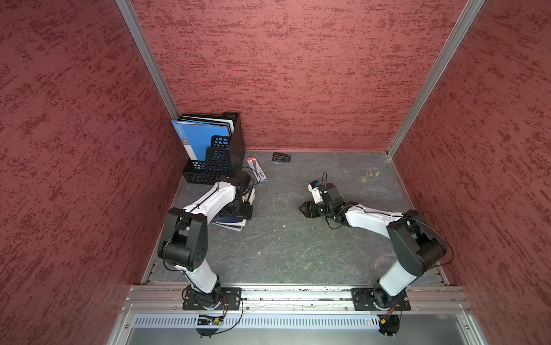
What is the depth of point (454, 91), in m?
0.816
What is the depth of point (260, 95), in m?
0.982
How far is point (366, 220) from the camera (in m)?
0.593
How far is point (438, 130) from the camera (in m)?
0.902
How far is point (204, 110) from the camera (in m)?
1.049
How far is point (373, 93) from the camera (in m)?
0.971
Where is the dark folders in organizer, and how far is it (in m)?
(201, 118), 0.926 m
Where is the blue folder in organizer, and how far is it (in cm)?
(196, 138), 94.0 cm
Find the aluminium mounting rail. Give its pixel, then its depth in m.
(275, 300), 0.768 m
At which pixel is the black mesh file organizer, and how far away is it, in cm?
(226, 154), 88.2 cm
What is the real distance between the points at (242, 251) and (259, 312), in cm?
22.7
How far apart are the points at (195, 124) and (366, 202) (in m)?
0.876
